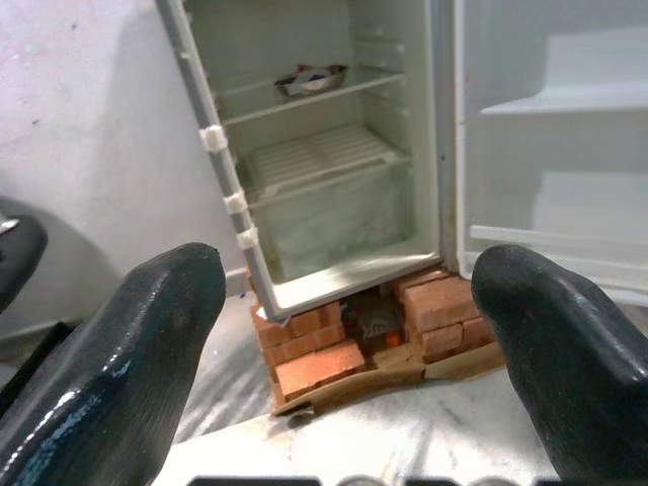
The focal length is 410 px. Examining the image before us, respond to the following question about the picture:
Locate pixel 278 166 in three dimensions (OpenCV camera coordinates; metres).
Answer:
(-0.114, -0.174, 0.942)

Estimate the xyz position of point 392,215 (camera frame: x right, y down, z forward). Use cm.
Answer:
(15.7, -6.6, 99.9)

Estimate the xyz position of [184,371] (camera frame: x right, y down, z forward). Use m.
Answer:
(-0.028, 0.026, 0.080)

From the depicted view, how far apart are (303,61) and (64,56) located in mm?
554

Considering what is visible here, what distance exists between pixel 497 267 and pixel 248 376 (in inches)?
42.55

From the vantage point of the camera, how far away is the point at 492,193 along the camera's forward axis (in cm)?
80.9

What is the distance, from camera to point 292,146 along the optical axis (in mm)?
1031

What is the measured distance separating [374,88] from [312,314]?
562 mm

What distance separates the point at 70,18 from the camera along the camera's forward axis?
0.908 m

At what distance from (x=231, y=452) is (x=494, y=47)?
96.2 cm

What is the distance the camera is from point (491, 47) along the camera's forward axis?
65.4cm

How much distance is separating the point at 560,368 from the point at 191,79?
67.4cm

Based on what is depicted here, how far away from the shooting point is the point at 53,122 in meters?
0.992

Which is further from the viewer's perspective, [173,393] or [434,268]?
[434,268]

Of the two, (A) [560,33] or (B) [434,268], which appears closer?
(A) [560,33]

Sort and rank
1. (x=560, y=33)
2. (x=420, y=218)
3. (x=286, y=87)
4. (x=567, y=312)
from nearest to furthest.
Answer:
(x=567, y=312) < (x=560, y=33) < (x=286, y=87) < (x=420, y=218)

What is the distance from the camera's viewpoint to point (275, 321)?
3.036 ft

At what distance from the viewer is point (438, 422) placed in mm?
893

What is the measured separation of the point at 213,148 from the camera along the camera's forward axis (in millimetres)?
688

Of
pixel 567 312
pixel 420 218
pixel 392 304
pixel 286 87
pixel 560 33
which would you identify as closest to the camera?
pixel 567 312

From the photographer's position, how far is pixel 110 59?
3.157 ft

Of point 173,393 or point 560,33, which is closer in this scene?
point 173,393

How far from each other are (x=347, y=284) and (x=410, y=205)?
0.822 feet
